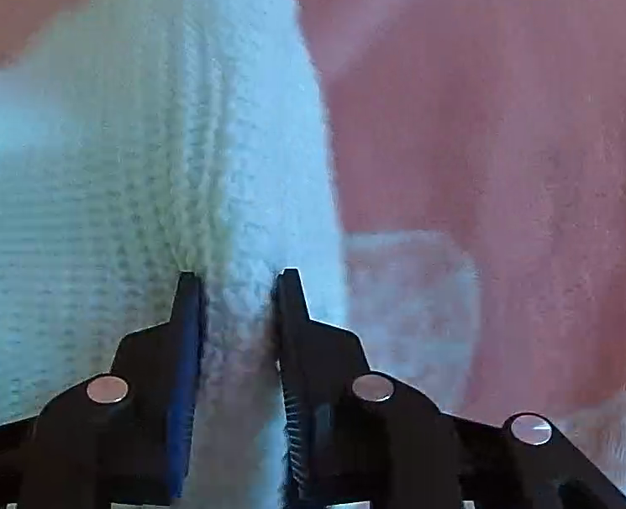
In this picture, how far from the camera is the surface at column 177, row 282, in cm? Close to 11.7 cm.
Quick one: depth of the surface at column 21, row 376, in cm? Depth: 13.2 cm.
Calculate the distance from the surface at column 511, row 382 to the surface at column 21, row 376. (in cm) Close to 14.6 cm.
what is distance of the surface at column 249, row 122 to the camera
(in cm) 13.0 cm, roughly.
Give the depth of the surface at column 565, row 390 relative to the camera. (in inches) Around 5.8 in.
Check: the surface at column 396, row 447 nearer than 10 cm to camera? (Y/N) Y.
